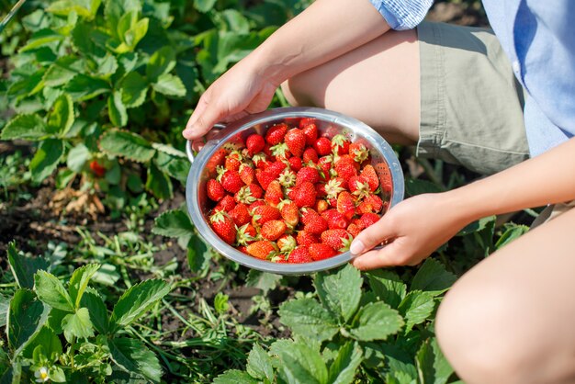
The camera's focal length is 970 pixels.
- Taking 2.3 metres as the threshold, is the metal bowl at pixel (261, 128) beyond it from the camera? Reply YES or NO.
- NO
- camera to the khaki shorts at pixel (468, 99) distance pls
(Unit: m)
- About 1.193 metres
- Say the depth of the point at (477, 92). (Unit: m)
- About 1.197 metres
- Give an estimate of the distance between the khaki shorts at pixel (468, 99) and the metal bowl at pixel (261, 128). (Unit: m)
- About 0.265 metres
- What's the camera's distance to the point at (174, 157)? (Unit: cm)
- About 136.6 centimetres
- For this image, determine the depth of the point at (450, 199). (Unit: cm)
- About 104.5 centimetres
